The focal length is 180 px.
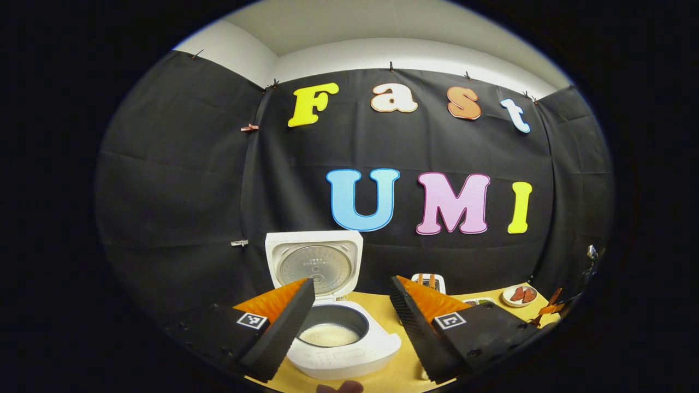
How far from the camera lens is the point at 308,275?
0.406 metres

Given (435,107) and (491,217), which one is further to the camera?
(435,107)

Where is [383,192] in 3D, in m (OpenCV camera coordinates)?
(0.145, -0.032, 0.744)

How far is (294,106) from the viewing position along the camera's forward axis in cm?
86.2

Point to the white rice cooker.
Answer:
[344,341]

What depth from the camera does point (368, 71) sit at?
30.71 inches

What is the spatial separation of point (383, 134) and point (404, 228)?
0.499 metres

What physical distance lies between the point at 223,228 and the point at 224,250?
13.0 cm

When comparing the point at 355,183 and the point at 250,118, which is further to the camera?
the point at 250,118

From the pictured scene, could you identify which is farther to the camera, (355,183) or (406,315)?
(355,183)

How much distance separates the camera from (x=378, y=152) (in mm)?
755

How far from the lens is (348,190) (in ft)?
2.552

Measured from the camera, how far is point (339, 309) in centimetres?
39.4

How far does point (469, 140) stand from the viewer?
637 mm

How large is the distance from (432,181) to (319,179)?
511 mm

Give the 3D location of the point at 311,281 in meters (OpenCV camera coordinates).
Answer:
(-0.033, 0.081, 0.134)

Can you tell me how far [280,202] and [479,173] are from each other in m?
0.974

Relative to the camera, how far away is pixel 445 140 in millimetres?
676
